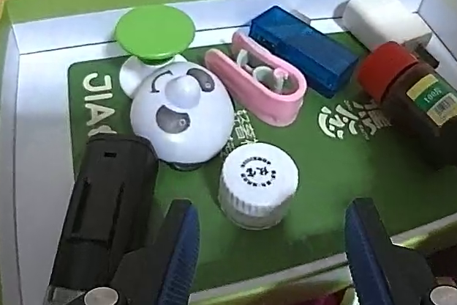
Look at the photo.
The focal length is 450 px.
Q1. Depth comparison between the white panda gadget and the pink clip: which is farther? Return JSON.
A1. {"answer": "pink clip"}

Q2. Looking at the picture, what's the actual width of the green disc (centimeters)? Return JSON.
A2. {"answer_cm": 3.3}

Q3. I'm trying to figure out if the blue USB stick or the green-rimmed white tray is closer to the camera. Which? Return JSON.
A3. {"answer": "green-rimmed white tray"}

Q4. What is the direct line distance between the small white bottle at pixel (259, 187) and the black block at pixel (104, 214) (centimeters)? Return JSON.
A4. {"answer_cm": 5.2}

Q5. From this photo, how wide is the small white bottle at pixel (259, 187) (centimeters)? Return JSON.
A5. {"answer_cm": 2.6}

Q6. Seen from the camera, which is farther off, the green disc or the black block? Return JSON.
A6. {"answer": "green disc"}

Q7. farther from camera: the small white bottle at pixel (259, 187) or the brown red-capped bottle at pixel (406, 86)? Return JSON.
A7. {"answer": "brown red-capped bottle"}

